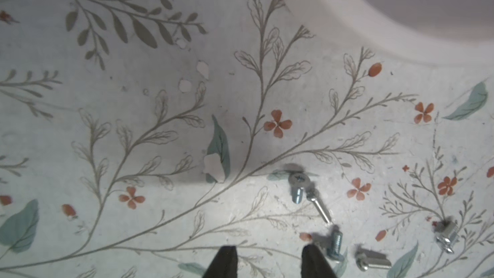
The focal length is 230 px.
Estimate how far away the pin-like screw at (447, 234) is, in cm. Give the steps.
True size: about 1.9 cm
Opposite edges: (443, 249), (451, 221)
Size in pixels = sqrt((451 - 443)^2 + (249 - 221)^2) = 29 px
Depth = focal length * true size / size in pixels = 230 * 1.9 / 29 = 15.1 cm
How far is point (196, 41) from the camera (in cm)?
10.8
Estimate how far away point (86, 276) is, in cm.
13.2
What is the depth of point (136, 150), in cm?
11.7
